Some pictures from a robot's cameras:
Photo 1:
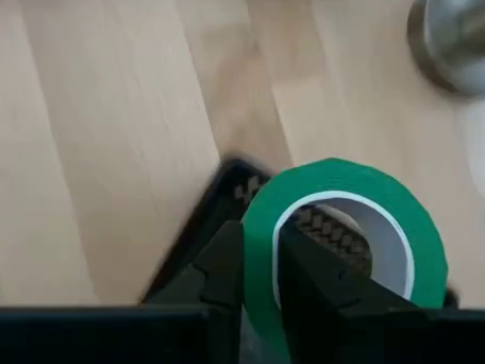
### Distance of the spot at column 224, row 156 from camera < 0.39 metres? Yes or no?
yes

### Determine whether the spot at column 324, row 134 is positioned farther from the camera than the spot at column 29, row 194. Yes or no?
yes

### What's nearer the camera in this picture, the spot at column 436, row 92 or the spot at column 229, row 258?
spot at column 229, row 258

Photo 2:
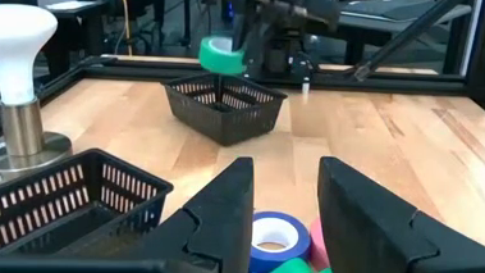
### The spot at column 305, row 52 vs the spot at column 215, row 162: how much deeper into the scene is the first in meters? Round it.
0.27

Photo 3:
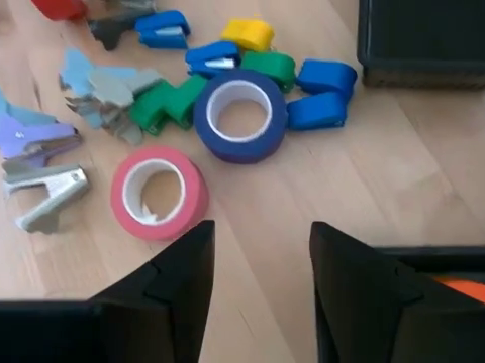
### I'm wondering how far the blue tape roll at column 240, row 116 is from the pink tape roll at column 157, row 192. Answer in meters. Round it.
0.08

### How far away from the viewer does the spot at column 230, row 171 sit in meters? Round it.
0.23

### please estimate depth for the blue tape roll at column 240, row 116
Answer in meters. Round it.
0.24

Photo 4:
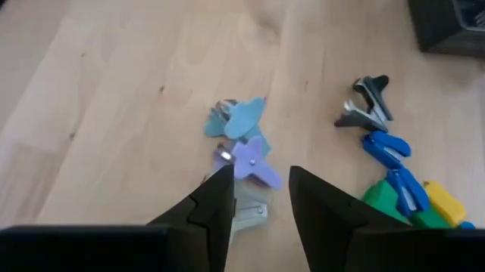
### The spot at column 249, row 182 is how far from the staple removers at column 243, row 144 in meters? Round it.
0.05

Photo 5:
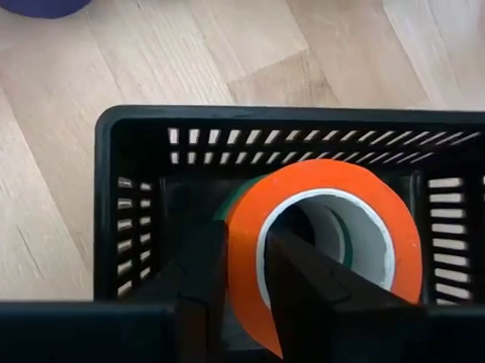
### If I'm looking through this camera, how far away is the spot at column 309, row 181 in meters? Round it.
0.10

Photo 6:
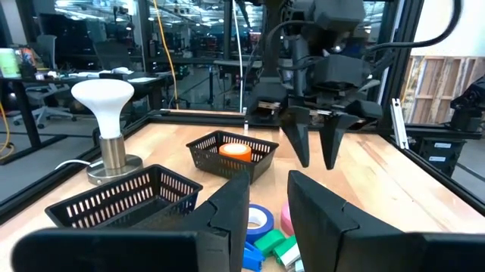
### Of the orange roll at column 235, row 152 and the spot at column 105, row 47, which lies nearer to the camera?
orange roll at column 235, row 152

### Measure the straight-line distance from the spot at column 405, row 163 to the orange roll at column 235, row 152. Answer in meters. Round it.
0.40

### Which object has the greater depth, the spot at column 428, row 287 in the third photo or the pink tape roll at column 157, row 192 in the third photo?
pink tape roll at column 157, row 192 in the third photo

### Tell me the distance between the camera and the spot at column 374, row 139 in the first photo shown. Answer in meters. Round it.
0.25

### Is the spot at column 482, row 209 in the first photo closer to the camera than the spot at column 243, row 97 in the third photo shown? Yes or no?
no

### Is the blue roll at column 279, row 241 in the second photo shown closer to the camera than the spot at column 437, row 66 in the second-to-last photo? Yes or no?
no

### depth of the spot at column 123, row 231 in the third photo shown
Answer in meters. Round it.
0.23

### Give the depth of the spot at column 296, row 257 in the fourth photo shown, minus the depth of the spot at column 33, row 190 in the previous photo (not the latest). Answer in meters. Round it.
0.06

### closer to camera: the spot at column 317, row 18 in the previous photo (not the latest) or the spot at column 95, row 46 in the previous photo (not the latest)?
spot at column 95, row 46 in the previous photo (not the latest)

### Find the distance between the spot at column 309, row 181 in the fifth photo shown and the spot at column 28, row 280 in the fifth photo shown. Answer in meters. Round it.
0.12

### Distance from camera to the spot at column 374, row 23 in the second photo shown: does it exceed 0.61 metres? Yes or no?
yes

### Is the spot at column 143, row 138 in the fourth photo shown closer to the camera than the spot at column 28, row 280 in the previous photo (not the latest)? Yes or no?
no

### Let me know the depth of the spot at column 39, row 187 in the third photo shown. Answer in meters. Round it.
0.25

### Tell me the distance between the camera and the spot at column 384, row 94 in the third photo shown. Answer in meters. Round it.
0.23

